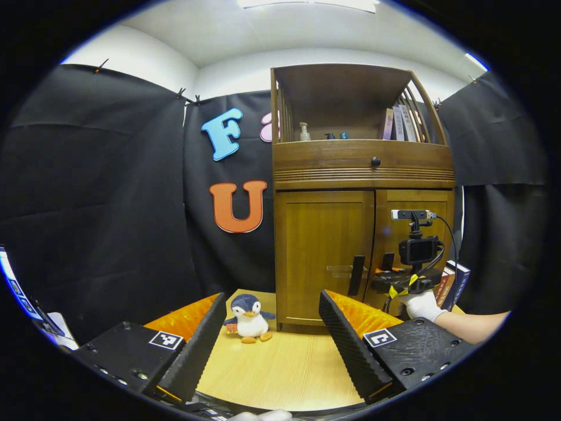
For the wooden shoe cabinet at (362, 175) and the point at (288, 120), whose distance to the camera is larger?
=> The point at (288, 120).
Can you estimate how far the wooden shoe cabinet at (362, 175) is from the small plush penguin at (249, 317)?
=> 58.7 centimetres.
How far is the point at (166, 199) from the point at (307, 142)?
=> 68.7 centimetres.
